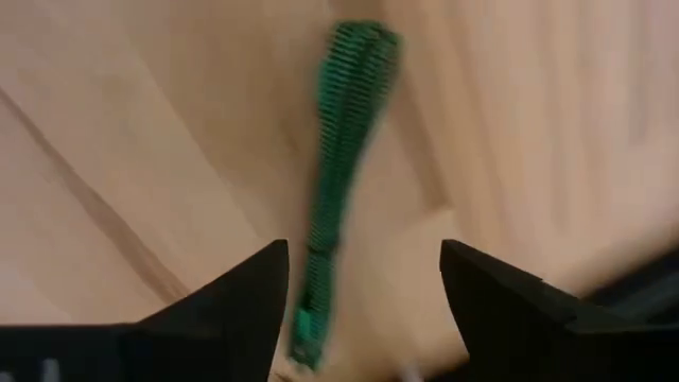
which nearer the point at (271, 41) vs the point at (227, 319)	The point at (227, 319)
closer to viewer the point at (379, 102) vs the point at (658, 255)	The point at (379, 102)
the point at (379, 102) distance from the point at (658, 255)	238 mm
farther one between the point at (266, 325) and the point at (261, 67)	The point at (261, 67)
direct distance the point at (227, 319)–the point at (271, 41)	111 mm
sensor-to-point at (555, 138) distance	183 mm
